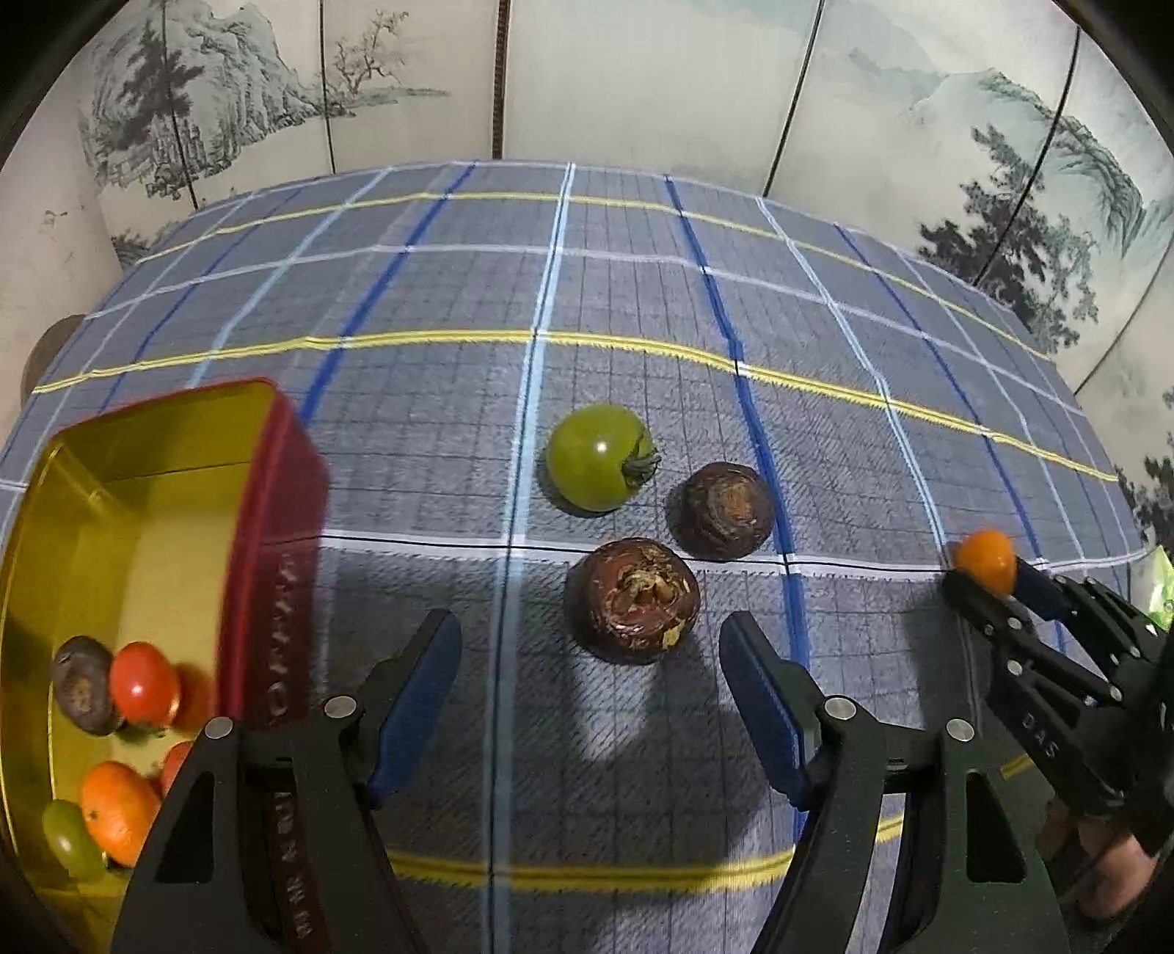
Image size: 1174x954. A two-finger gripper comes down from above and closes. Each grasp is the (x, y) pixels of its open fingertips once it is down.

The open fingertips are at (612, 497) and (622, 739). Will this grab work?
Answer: No

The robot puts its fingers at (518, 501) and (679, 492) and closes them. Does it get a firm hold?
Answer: No

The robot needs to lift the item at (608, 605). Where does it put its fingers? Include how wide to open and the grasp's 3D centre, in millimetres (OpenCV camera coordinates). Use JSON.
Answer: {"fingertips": [[544, 557], [712, 657]], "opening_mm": 63, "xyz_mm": [13, 36, 139]}

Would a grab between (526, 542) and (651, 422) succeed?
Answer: Yes

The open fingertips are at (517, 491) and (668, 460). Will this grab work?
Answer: Yes

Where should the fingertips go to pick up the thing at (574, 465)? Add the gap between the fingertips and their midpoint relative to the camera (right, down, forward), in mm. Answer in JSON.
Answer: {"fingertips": [[517, 460], [678, 495]], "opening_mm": 60, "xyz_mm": [4, -7, 163]}

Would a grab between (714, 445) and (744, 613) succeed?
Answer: Yes

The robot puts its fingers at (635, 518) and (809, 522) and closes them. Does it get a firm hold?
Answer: No

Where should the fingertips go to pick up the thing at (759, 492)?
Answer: [[667, 455], [779, 586]]

